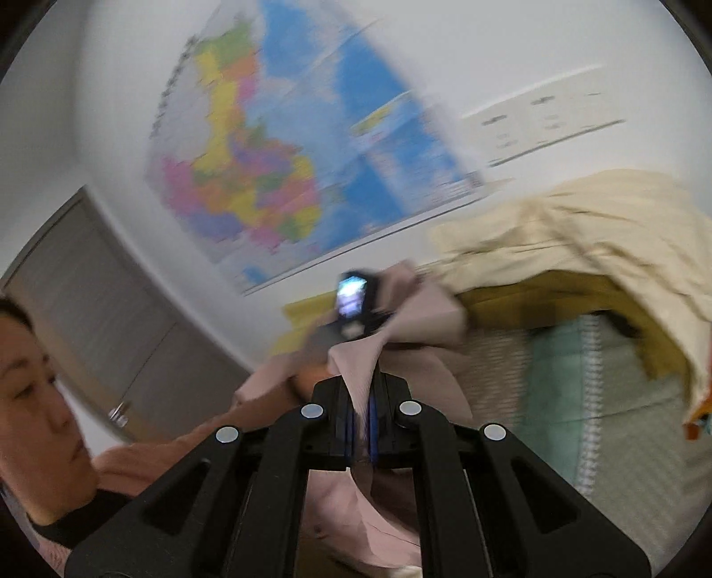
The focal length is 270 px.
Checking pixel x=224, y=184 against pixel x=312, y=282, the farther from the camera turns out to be pixel x=312, y=282.
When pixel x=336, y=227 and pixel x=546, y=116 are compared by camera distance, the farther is pixel x=336, y=227.
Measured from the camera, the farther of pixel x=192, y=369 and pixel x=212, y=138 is pixel x=192, y=369.
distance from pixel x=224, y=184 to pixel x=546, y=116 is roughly 67.9 cm
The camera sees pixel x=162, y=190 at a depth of 72.1 cm.
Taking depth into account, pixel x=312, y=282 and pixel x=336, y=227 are 22.3 cm apart.
